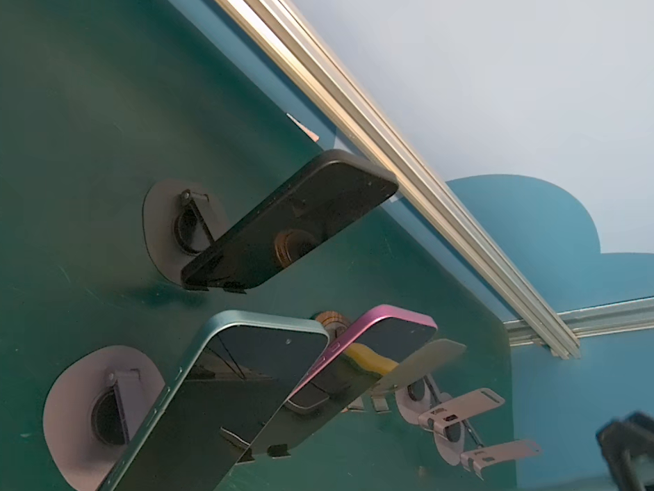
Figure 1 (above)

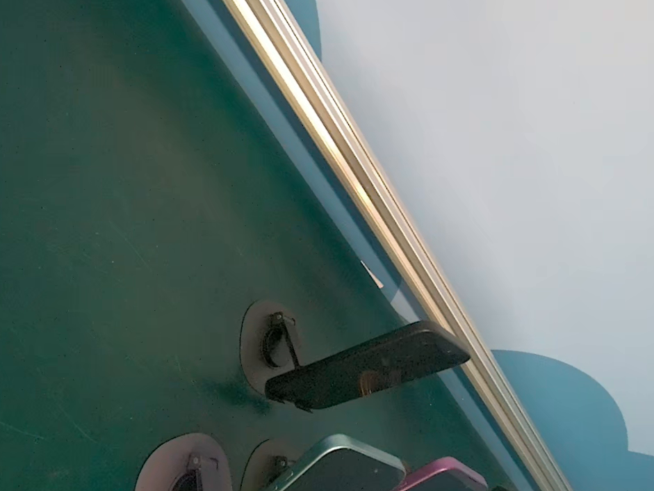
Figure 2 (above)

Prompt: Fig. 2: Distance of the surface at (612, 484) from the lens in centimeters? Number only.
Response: 74.5

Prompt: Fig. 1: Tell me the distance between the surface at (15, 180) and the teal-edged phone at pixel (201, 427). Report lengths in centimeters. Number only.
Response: 18.1

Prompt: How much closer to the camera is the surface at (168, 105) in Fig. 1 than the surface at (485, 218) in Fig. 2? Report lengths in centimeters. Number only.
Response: 13.0

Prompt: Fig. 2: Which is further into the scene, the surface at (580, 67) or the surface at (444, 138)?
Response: surface at (444, 138)

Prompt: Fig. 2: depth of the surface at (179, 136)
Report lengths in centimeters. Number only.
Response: 38.1

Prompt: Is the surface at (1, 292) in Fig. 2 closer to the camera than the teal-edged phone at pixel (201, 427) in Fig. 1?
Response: No

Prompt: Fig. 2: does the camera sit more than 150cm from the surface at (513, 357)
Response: No

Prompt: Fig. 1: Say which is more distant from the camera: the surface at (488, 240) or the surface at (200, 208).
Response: surface at (488, 240)

